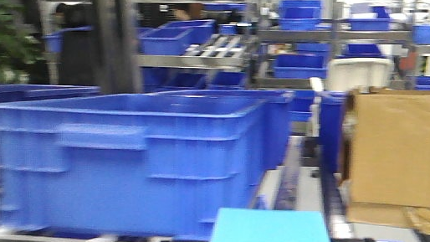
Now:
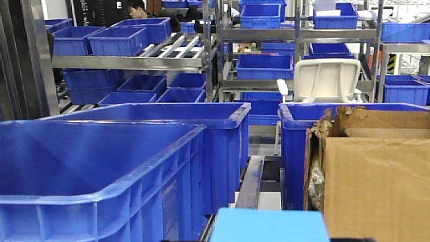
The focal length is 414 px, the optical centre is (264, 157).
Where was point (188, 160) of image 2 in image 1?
[252, 124]
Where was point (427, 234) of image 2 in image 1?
[426, 167]
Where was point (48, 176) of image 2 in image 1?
hidden
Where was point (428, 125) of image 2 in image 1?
out of view
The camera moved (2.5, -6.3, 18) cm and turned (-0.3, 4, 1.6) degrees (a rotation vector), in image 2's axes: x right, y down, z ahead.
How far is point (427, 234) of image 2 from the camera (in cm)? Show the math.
Same point in image 1: (426, 167)
Lens distortion: small
With the camera's turn undone = (426, 167) rotated by (0.3, -4, -1.6) degrees = (394, 161)
Disparity in y = 161 - 234 = -73 px
Pixels from centre = 161 - 157 = 4 px
Depth = (focal length × move down - pixels from centre × move ahead) / disparity = (414 × (-6.3) - 4 × 18) / (-73) = (-2608.2 - 72) / (-73) = -2680.2 / (-73) = 36.7 cm
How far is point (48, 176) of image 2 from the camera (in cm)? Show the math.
Same point in image 1: hidden, so can't triangulate
Depth ≈ 68.2 cm
